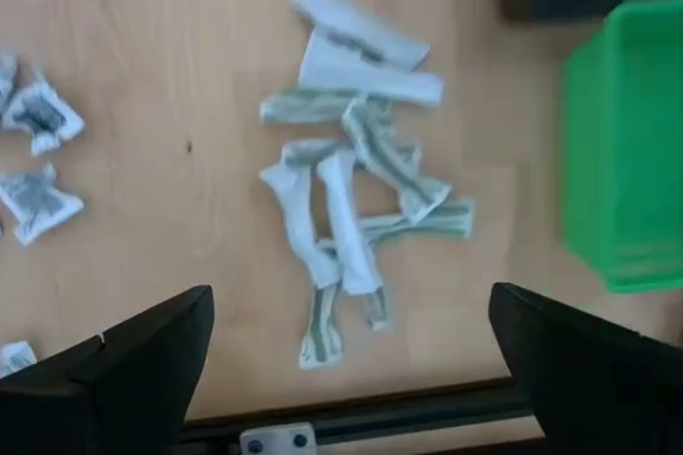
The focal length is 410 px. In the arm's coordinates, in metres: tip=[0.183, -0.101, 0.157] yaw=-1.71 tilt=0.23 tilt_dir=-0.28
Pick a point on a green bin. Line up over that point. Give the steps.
Green bin: at (640, 151)
Going straight down, the gripper lands at: (321, 224)
Gap right in the image ≈ 0.208 m
Gap up in the image ≈ 0.050 m
Image right, in the arm's axes = (cos(yaw), sin(yaw)) = (cos(-1.71), sin(-1.71)) = (-0.139, -0.990)
Image up, in the arm's axes = (-sin(yaw), cos(yaw)) = (0.990, -0.139)
Move = gap right × image right + gap up × image up = 0.208 × (-0.139, -0.990) + 0.050 × (0.990, -0.139) = (0.021, -0.213) m
New position = tip + move = (0.183, -0.101) + (0.021, -0.213) = (0.204, -0.314) m
Distance to move = √(0.021² + (-0.213)²) = 0.214 m
Lined up already (within 0.02 m)? 0.214 ≥ 0.02, so no
